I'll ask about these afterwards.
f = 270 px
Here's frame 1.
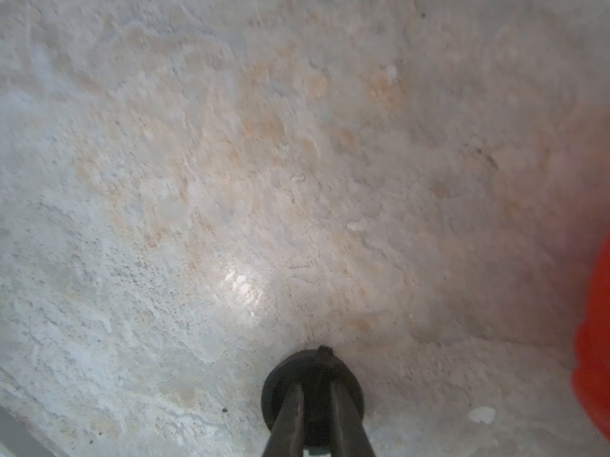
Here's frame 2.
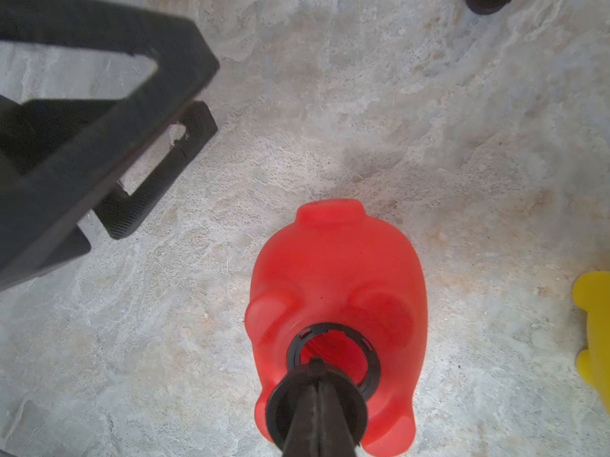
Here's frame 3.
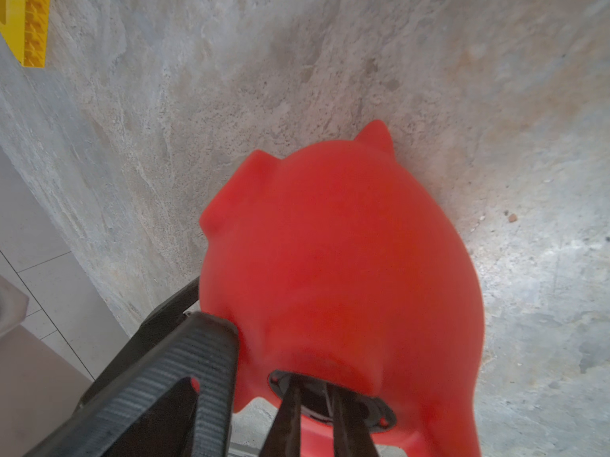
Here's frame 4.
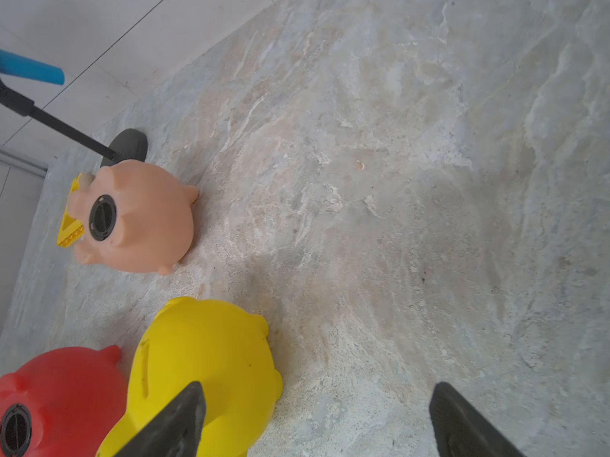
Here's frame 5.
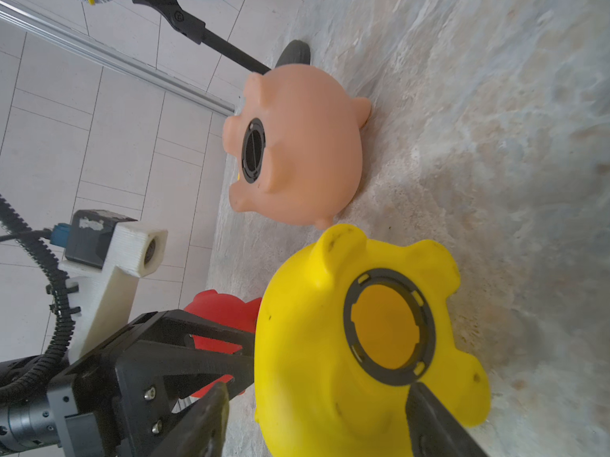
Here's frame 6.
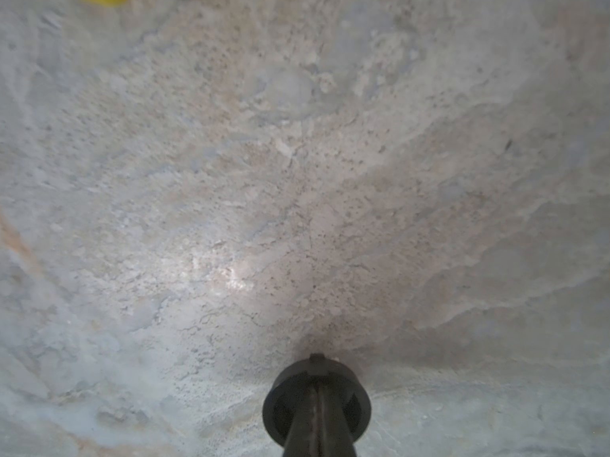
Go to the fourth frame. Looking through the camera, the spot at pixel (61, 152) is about 69.8 centimetres away.
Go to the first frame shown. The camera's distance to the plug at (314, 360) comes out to 9.2 centimetres.
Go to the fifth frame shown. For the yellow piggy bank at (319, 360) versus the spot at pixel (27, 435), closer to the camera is the yellow piggy bank at (319, 360).
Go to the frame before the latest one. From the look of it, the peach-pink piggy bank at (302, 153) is 18.4 centimetres from the camera.
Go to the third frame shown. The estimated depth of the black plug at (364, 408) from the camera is 7.5 centimetres.
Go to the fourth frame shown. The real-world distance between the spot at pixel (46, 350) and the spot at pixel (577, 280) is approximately 68.8 centimetres.
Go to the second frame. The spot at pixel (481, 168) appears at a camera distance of 20.1 centimetres.
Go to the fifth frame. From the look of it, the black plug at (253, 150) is 21.2 centimetres from the camera.
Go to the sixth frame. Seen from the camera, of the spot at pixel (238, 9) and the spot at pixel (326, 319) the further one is the spot at pixel (326, 319).
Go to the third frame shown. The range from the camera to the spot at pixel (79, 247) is 38.7 centimetres.
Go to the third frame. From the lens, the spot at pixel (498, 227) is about 12.8 centimetres away.
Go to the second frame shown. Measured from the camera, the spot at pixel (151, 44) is 8.1 centimetres away.
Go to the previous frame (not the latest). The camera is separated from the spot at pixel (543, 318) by 11.4 centimetres.
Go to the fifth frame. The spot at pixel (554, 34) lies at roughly 13.3 centimetres from the camera.
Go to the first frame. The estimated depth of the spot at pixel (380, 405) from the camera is 9.4 centimetres.
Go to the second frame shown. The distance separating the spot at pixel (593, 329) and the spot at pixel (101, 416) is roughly 41.5 centimetres.
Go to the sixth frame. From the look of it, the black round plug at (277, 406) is 9.7 centimetres from the camera.
